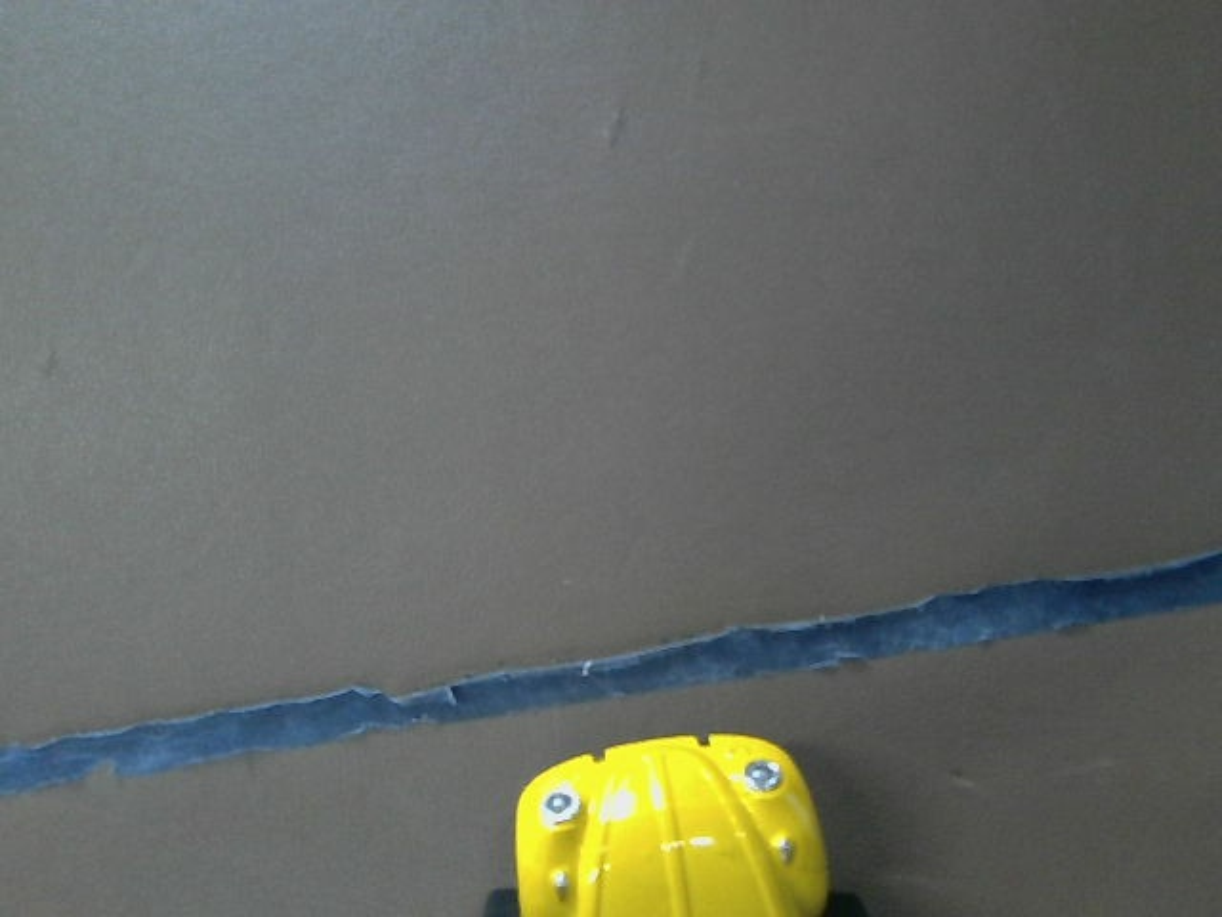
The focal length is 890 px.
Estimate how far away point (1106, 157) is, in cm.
17.0
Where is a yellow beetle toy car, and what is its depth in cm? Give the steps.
Pixel: (680, 826)
Edges: (516, 825), (818, 825)
Size in the image = 818 - 516 = 302 px
Physical size ≈ 4.5 cm
Depth = focal length × physical size / size in the image = 890 × 4.5 / 302 = 13.3 cm
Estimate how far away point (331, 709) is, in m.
0.169
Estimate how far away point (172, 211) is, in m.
0.184
